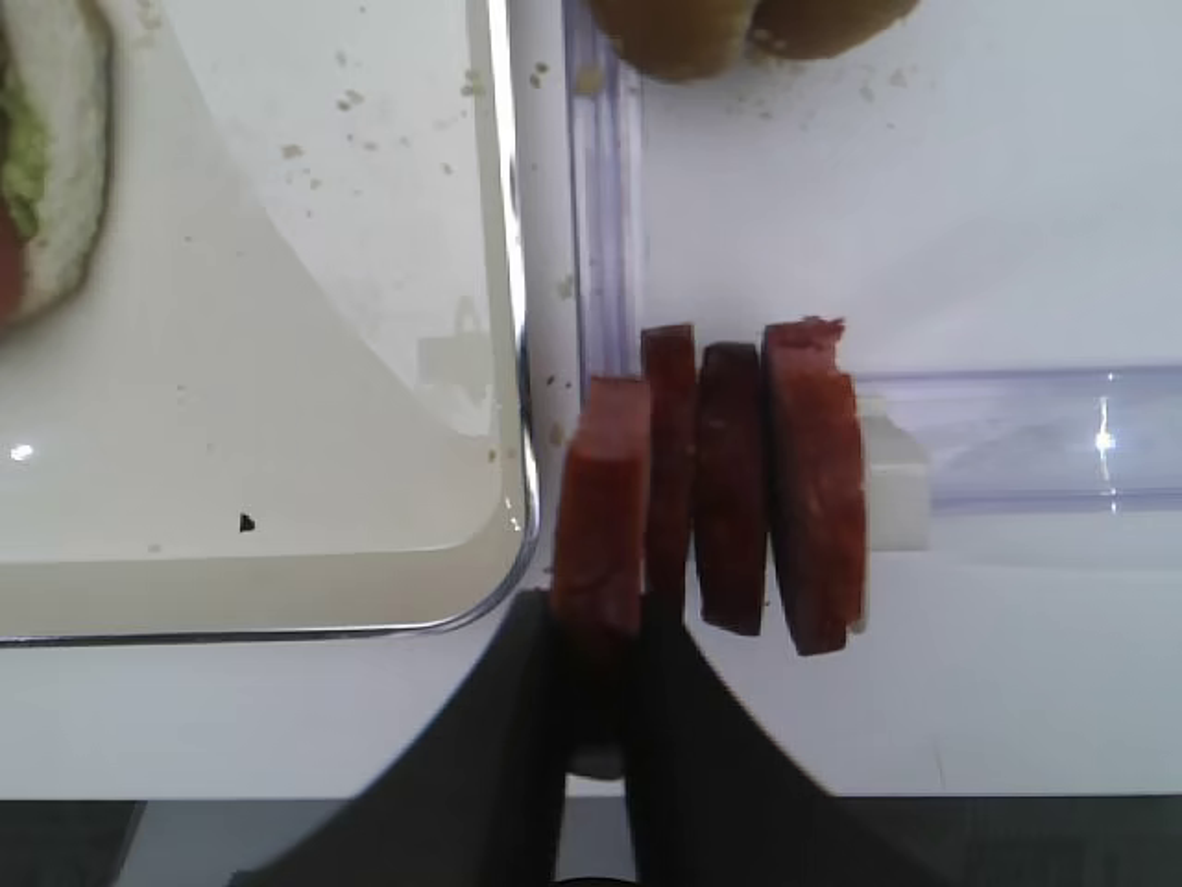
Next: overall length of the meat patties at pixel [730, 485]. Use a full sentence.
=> The longest measurement of the meat patties at pixel [730, 485] is around 5.5 cm.
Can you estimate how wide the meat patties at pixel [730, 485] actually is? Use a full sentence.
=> Width-wise, the meat patties at pixel [730, 485] comes in at 1.3 cm.
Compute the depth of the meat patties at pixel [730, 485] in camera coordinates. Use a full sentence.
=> The distance from the camera to the meat patties at pixel [730, 485] is 16.0 cm.
